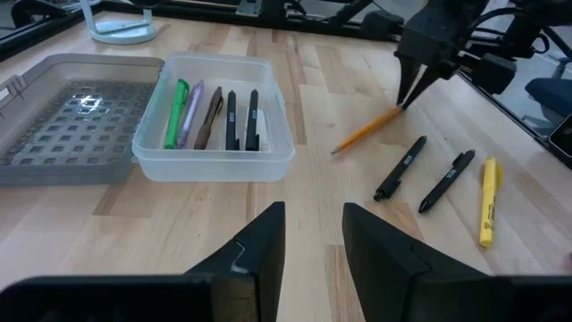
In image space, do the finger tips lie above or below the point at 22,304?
above
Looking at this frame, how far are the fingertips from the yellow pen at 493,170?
29.5 centimeters
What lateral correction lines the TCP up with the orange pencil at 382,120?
right by 11.5 centimeters
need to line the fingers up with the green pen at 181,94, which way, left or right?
left
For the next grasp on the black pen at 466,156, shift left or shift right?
right
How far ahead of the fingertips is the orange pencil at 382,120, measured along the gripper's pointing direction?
29.1 centimeters
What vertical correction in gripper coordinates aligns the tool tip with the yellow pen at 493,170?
down by 5.8 centimeters
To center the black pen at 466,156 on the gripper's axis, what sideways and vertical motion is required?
right by 20.0 centimeters, then down by 5.3 centimeters
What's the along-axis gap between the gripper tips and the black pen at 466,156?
22.8 centimeters
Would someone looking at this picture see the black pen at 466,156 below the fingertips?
no
